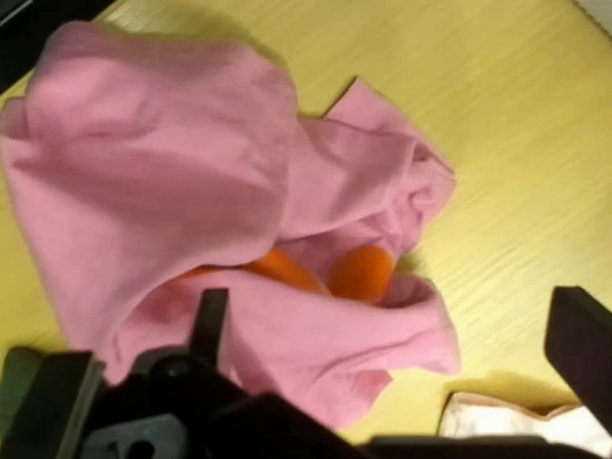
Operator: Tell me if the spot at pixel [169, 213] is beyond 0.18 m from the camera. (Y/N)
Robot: Y
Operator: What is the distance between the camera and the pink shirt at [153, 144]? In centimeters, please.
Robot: I'd say 26.7 cm.
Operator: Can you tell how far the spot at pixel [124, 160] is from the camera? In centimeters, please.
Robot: Estimated at 26.5 cm.
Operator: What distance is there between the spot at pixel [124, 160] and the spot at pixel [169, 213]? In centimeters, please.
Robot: Somewhere around 3.2 cm.
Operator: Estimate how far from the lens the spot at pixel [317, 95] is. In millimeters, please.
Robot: The spot at pixel [317, 95] sits about 319 mm away.
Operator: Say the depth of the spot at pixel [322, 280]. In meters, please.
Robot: The camera is 0.322 m from the spot at pixel [322, 280].
